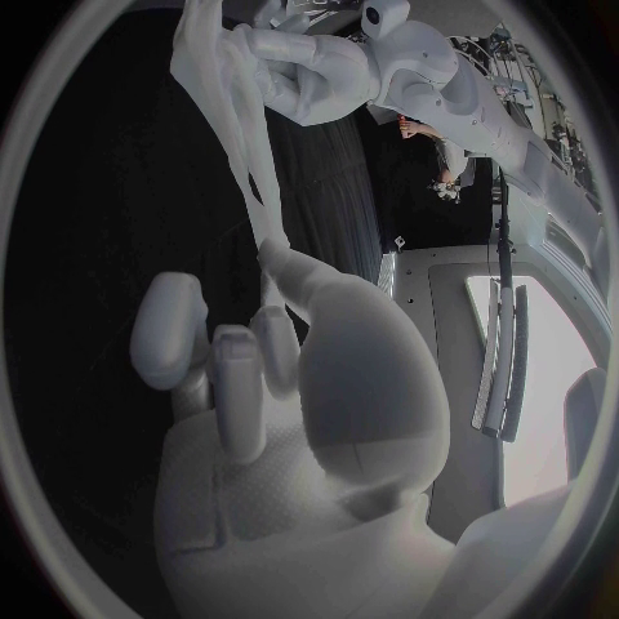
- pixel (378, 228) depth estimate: 91 inches
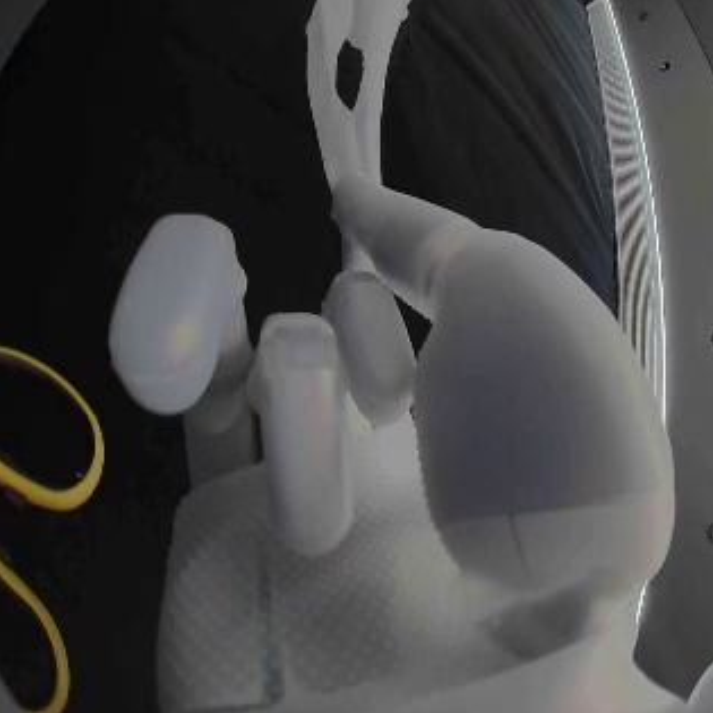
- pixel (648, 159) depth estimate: 37 inches
